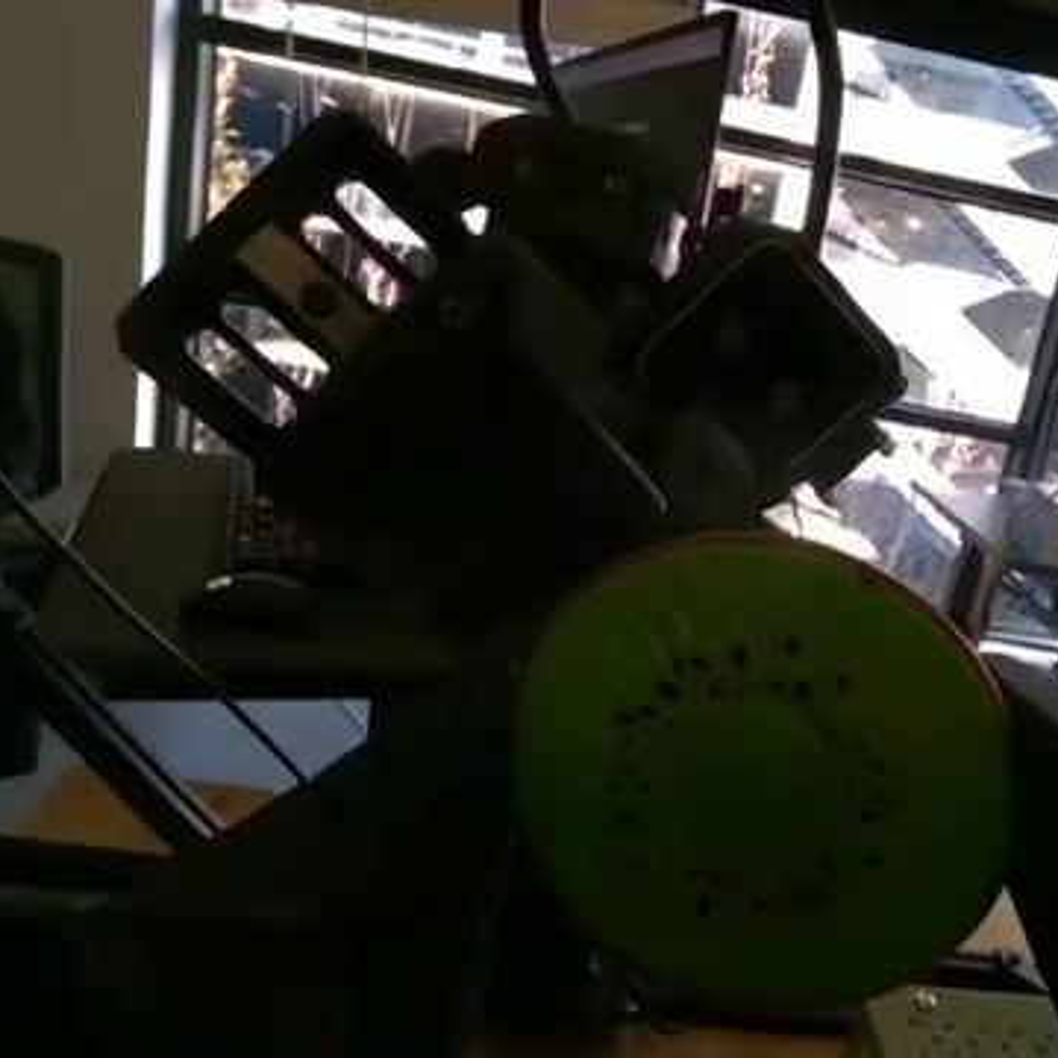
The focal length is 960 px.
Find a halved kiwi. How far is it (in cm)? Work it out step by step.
Location: (762, 750)
Edge pixels: (762, 536), (762, 1000)
Size in the image = 1000 - 536 = 464 px
Physical size ≈ 4.6 cm
Distance = focal length × physical size / size in the image = 960 × 4.6 / 464 = 9.5 cm
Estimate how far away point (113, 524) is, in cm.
96.2
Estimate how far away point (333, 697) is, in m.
0.812
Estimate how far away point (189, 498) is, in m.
1.063
